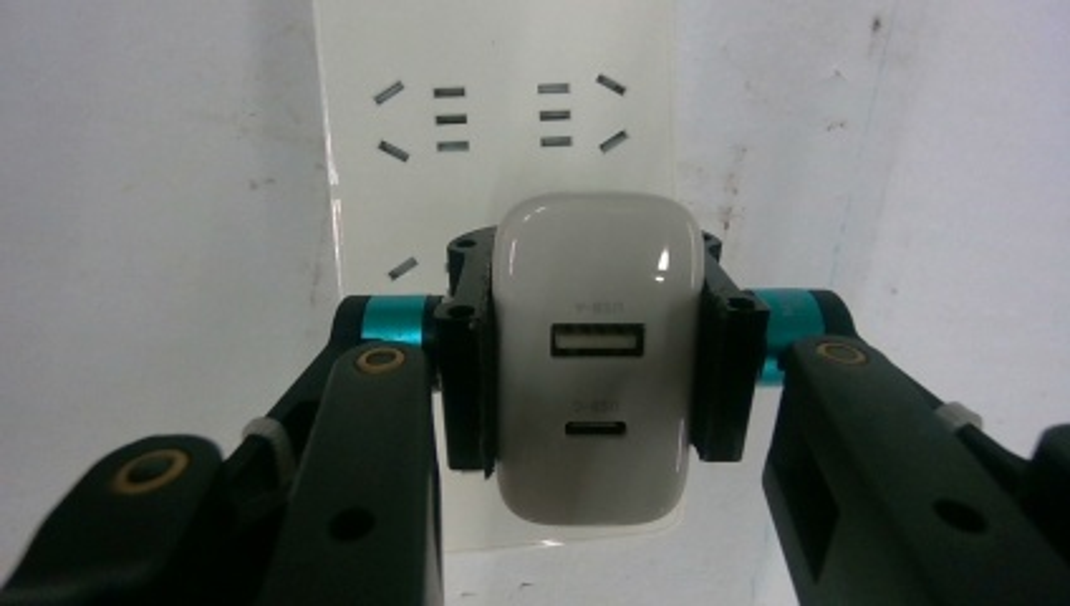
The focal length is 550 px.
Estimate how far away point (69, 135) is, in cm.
15.3
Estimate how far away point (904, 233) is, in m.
0.17
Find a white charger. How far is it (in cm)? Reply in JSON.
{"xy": [599, 359], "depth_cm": 9.4}
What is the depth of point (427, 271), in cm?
13.4
